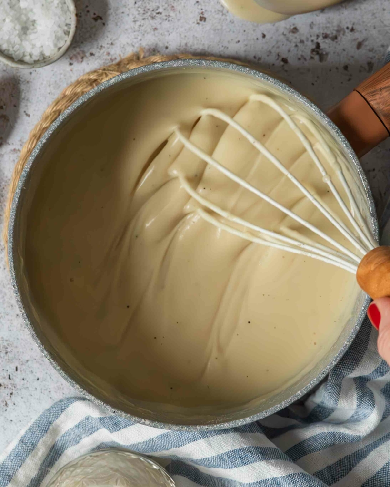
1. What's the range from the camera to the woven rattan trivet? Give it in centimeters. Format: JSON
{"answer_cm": 47.9}
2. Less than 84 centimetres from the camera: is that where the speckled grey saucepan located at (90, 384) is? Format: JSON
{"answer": true}
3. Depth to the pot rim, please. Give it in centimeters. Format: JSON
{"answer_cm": 40.5}
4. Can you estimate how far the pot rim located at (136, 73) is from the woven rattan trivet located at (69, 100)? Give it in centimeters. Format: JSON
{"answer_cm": 8.7}
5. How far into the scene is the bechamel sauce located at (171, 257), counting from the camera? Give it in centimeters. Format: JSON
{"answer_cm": 47.3}
